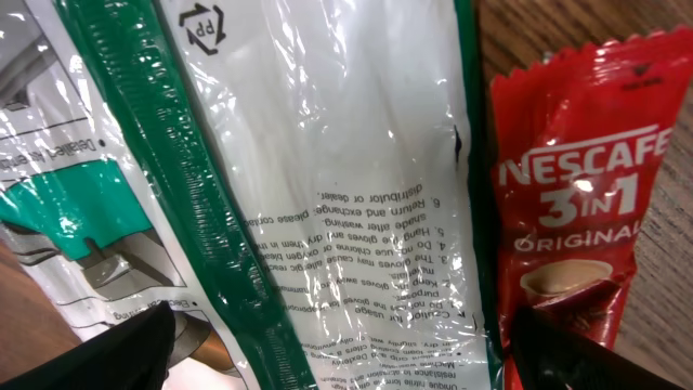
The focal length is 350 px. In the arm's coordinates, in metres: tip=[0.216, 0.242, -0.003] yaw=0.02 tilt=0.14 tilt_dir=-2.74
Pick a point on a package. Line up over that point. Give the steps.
Package: pixel (586, 108)
Where the gripper would land: (344, 314)
Error right in the image: about 0.044 m
Error up in the image: about 0.059 m
Image right, in the arm's axes = (cos(yaw), sin(yaw)) = (cos(0.02), sin(0.02)) = (1.000, 0.020)
Image up, in the arm's axes = (-sin(yaw), cos(yaw)) = (-0.020, 1.000)
Move = error right * image right + error up * image up = 0.044 * (1.000, 0.020) + 0.059 * (-0.020, 1.000) = (0.043, 0.060) m
New position = tip + move = (0.216, 0.242) + (0.043, 0.060) = (0.259, 0.302) m
Length of the move = sqrt(0.043^2 + 0.060^2) = 0.074 m
Lined up before moving (within 0.02 m)? 0.074 >= 0.02, so no
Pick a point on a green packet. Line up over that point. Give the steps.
Green packet: pixel (299, 104)
Where the gripper would land: (344, 314)
Error right in the image: about -0.010 m
Error up in the image: about 0.057 m
Image right, in the arm's axes = (cos(yaw), sin(yaw)) = (cos(0.02), sin(0.02)) = (1.000, 0.020)
Image up, in the arm's axes = (-sin(yaw), cos(yaw)) = (-0.020, 1.000)
Move = error right * image right + error up * image up = -0.010 * (1.000, 0.020) + 0.057 * (-0.020, 1.000) = (-0.011, 0.057) m
New position = tip + move = (0.216, 0.242) + (-0.011, 0.057) = (0.205, 0.299) m
Length of the move = sqrt((-0.011)^2 + 0.057^2) = 0.058 m
Lined up before moving (within 0.02 m)? 0.058 >= 0.02, so no
